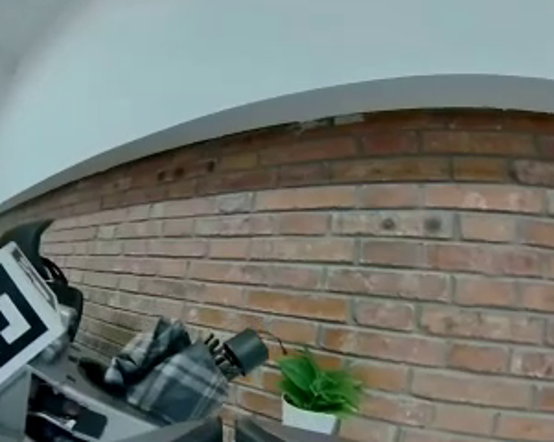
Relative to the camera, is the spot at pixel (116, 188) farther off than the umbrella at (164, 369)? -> yes
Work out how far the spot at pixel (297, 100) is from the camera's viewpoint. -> 58.5 cm
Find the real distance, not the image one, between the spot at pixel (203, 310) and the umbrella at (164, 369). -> 51.8 cm
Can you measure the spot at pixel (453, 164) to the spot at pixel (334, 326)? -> 40.8 cm
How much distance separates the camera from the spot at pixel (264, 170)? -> 71.1 cm
